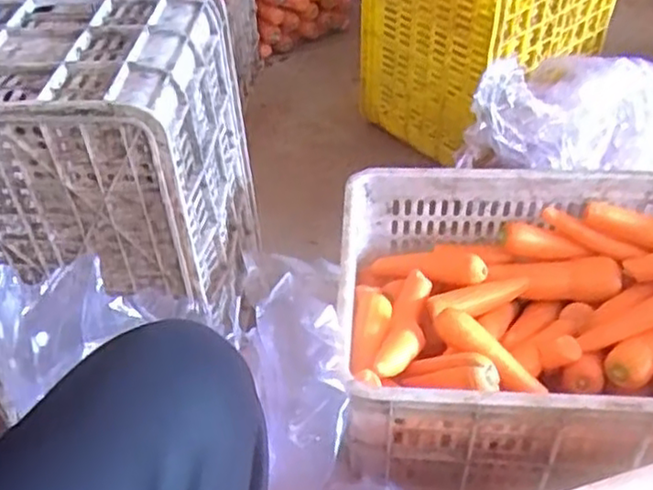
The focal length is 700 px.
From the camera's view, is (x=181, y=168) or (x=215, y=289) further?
(x=215, y=289)

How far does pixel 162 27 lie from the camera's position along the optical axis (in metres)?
0.76

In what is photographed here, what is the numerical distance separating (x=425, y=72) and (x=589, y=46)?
0.32 meters

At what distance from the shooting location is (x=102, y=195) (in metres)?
0.71

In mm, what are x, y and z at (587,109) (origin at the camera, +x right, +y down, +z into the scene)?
(398, -208, 1088)

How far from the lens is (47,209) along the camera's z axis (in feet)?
2.41

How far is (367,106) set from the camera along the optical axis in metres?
1.43

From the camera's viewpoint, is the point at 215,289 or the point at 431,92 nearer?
the point at 215,289

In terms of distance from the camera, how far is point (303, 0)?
1.59m

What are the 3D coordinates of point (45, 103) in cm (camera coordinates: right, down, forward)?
(-26.6, -13.3, 64.6)

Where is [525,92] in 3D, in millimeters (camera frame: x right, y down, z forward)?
(311, -239, 1110)

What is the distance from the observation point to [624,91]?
1097 mm

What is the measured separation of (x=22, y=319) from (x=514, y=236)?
62.6 centimetres

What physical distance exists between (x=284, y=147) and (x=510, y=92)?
0.54m

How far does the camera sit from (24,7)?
2.656 ft

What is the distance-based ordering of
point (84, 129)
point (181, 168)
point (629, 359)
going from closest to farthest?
point (84, 129)
point (181, 168)
point (629, 359)

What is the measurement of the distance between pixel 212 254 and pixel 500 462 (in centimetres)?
39.2

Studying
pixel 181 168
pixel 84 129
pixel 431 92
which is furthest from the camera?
pixel 431 92

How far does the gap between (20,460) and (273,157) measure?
111.8cm

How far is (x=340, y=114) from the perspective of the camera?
148.5 centimetres

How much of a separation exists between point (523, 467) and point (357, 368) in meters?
0.20

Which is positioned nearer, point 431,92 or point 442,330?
point 442,330

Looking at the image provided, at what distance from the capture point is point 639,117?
112.8 cm
